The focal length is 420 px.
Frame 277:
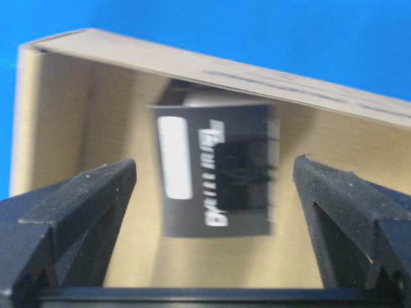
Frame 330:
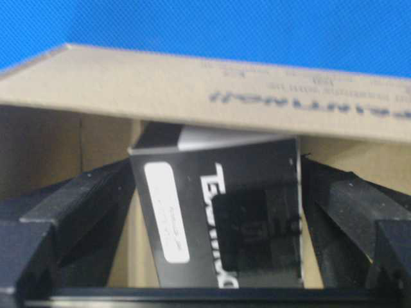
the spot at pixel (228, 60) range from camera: 0.164 metres
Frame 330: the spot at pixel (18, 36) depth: 0.165 metres
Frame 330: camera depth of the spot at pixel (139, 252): 0.203 metres
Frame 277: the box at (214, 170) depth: 0.172 metres
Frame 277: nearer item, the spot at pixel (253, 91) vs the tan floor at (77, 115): the spot at pixel (253, 91)
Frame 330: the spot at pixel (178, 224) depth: 0.130 metres
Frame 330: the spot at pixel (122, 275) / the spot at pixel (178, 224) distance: 0.094 metres
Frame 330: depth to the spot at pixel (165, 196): 0.127 metres
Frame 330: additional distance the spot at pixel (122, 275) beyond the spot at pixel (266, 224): 0.100 metres
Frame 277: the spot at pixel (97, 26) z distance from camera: 0.207 metres
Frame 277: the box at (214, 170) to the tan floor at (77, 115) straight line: 0.080 metres
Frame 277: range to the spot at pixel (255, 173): 0.172 metres
